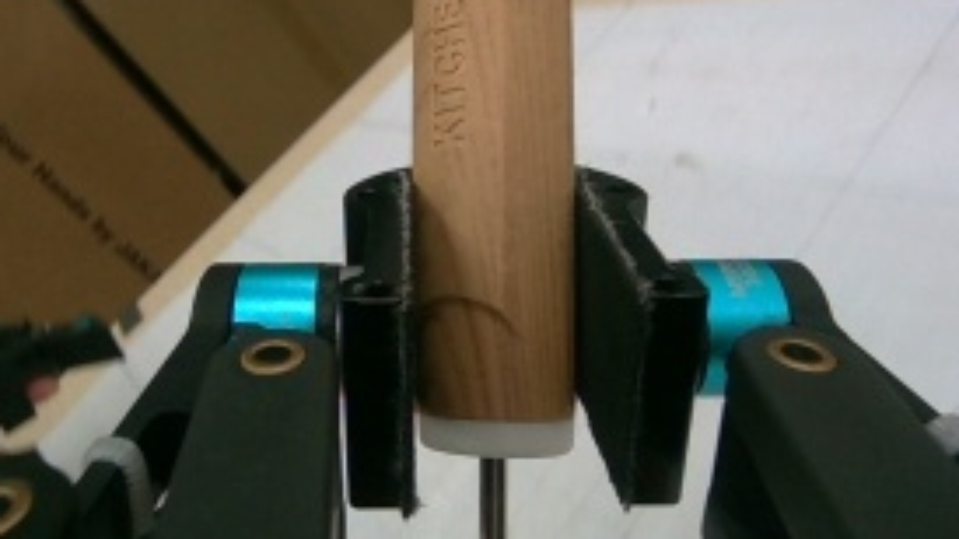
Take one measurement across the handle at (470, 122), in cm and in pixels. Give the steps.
Real size ≈ 2.1 cm
Edge pixels: (414, 122), (572, 122)
Size in the image = 572 - 414 = 158 px
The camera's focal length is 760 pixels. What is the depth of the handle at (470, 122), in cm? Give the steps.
Depth = focal length × real size / size in the image = 760 × 2.1 / 158 = 10.1 cm
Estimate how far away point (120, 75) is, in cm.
187.8
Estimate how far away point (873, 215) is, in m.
0.270
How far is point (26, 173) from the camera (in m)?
1.823
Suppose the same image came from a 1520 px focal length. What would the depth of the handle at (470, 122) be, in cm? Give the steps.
Depth = focal length × real size / size in the image = 1520 × 2.1 / 158 = 20.2 cm
